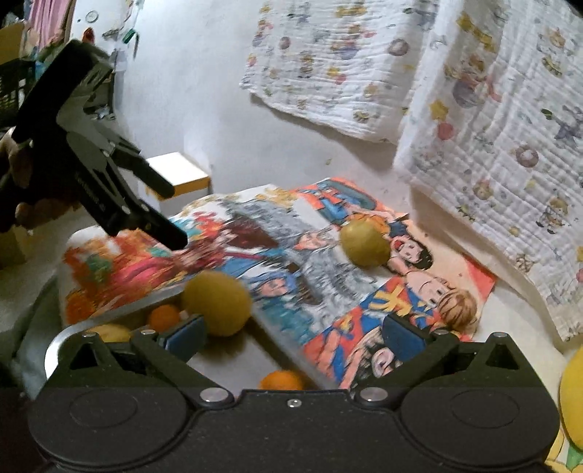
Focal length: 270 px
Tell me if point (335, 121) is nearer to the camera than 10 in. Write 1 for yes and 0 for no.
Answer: 0
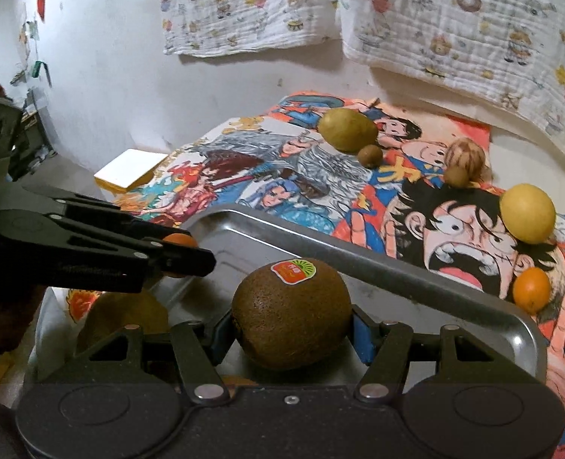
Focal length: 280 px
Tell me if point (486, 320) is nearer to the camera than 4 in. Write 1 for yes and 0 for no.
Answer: 0
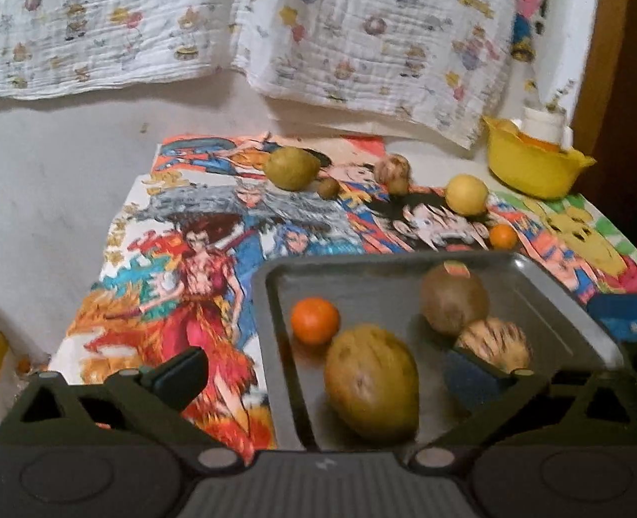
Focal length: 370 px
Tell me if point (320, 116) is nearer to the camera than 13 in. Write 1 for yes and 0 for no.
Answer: 0
